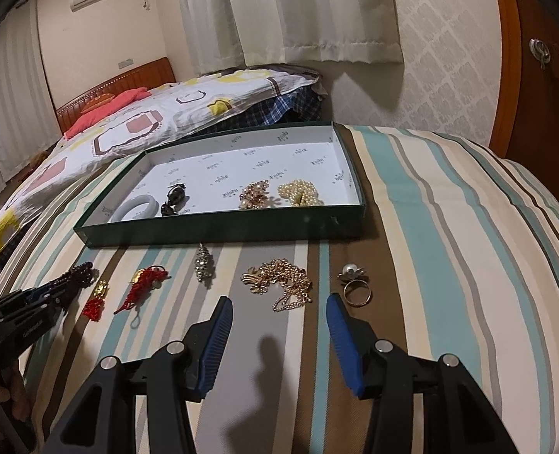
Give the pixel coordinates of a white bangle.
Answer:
[138, 207]

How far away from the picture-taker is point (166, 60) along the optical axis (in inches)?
78.01

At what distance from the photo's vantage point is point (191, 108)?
71.8 cm

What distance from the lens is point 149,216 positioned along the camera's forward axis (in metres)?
0.254

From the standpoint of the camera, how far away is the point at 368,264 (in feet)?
0.559

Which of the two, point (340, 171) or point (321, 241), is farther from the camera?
point (340, 171)

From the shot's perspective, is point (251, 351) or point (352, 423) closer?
point (352, 423)

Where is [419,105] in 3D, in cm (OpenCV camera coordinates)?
(47.5, -42.4, 62.7)

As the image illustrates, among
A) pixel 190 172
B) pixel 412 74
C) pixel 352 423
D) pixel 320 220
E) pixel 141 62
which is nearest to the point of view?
pixel 352 423

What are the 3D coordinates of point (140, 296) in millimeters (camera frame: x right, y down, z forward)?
(-119, 58, 171)

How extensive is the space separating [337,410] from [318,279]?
0.308ft

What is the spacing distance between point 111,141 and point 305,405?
2.773 ft

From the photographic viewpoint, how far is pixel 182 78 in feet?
6.701

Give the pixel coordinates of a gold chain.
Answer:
(282,282)

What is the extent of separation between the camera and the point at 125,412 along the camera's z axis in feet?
0.135

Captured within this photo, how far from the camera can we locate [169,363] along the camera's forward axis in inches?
2.33

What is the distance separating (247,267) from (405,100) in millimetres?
821

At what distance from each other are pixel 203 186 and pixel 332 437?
294 mm

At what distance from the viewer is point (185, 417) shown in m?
0.041
